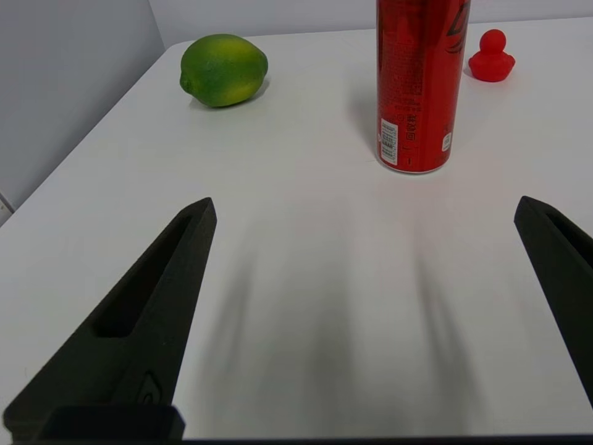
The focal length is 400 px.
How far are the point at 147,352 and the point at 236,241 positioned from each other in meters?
0.191

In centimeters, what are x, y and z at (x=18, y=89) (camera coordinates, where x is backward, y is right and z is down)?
(-34.7, -22.2, -10.7)

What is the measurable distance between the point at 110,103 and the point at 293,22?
0.279 meters

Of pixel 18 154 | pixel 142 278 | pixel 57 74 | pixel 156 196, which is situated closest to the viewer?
pixel 142 278

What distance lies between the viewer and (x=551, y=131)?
31.7 cm

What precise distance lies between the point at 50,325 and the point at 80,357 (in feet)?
0.652

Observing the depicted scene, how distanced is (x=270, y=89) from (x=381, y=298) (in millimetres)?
304

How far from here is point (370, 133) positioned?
35.1 centimetres

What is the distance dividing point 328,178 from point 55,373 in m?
0.256

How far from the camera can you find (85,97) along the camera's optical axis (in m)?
0.438

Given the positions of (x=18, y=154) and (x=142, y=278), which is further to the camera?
(x=18, y=154)

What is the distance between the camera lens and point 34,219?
318 mm

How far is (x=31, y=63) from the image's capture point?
36.2 cm

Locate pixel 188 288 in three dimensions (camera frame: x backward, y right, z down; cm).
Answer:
(-10.2, -2.6, 1.6)

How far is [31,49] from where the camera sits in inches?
14.28

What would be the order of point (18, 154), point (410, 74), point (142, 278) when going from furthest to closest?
point (18, 154), point (410, 74), point (142, 278)

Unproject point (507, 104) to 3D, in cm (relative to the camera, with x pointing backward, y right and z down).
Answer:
(-36.0, 20.1, -11.2)

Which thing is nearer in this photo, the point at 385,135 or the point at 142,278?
the point at 142,278

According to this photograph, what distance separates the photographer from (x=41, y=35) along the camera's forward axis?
1.231ft

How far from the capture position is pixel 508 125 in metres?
0.333

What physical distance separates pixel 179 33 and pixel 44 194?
38.3 cm

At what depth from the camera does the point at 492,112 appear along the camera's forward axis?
35.3 cm

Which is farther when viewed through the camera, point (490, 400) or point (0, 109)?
point (0, 109)
